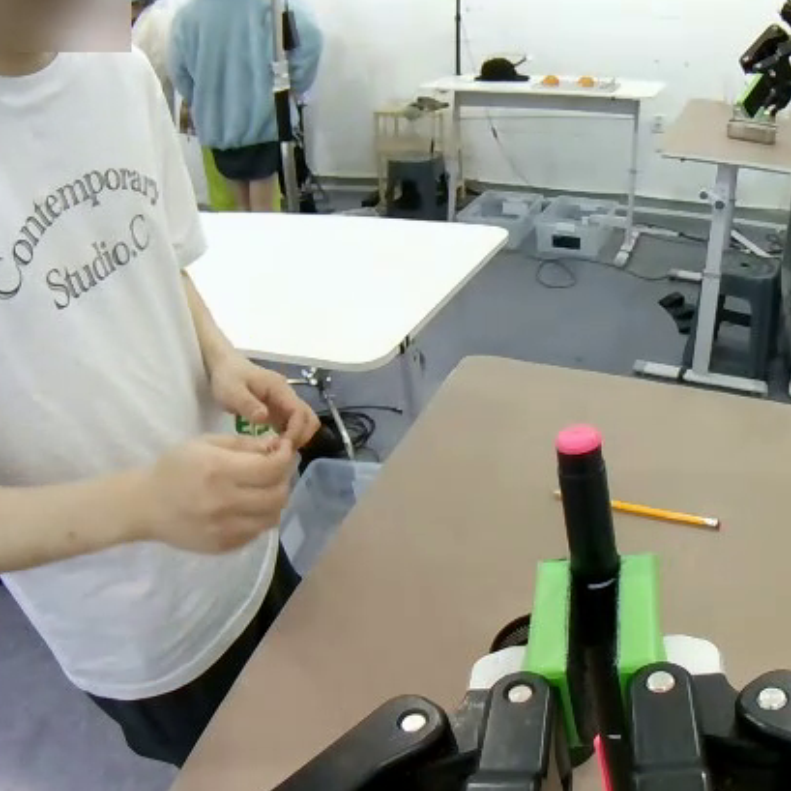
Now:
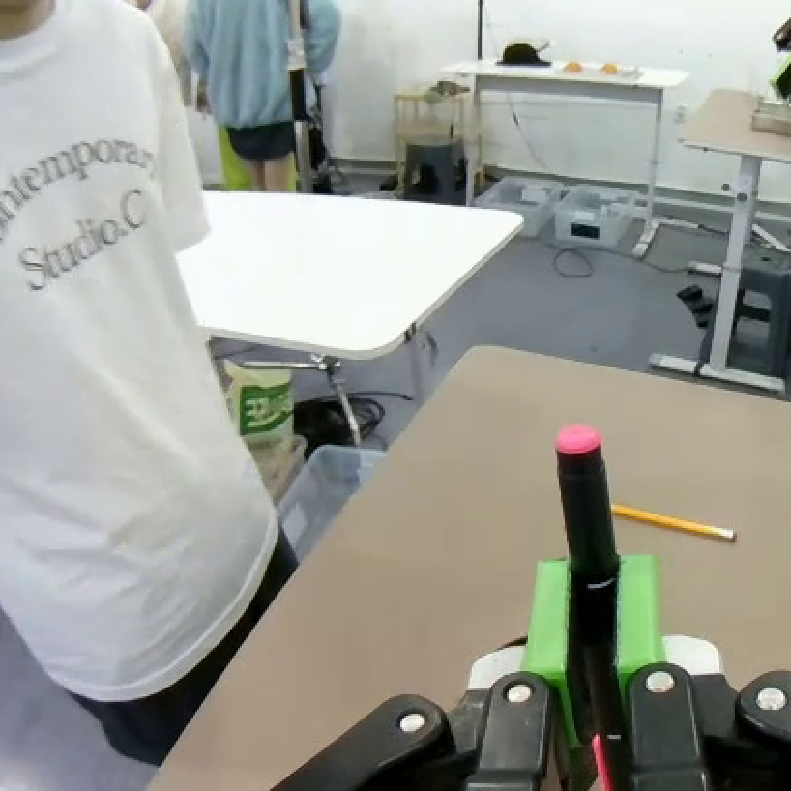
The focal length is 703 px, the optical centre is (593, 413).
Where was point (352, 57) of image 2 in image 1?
[333, 75]
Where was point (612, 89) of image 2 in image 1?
[589, 102]
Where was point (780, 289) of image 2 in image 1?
[759, 293]
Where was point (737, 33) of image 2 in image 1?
[713, 43]
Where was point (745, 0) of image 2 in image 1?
[719, 10]
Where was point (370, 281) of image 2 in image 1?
[363, 297]
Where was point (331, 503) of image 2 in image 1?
[328, 516]
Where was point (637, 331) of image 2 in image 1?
[620, 339]
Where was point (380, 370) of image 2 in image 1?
[370, 384]
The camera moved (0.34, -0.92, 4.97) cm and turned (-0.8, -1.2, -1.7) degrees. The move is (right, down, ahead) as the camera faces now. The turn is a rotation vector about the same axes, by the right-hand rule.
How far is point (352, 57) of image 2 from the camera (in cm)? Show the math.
Same point in image 1: (333, 75)
Lens distortion: too large to triangulate
Estimated depth ≈ 400.4 cm
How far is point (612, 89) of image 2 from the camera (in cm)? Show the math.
Same point in image 1: (589, 102)
Lens distortion: too large to triangulate
Estimated depth ≈ 322.9 cm
